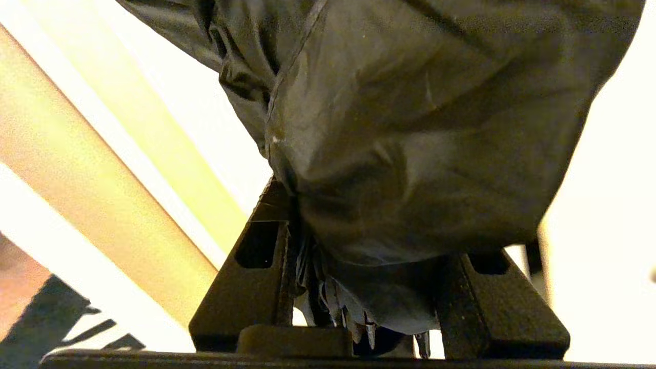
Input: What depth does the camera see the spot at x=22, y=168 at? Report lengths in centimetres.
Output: 12.3 centimetres
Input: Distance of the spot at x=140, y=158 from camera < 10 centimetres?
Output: no
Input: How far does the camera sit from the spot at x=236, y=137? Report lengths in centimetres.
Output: 24.1 centimetres
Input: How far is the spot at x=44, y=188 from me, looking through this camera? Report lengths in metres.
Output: 0.128 metres
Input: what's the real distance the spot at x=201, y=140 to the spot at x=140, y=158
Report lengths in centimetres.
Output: 6.0 centimetres
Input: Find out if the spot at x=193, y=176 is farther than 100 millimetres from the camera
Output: yes
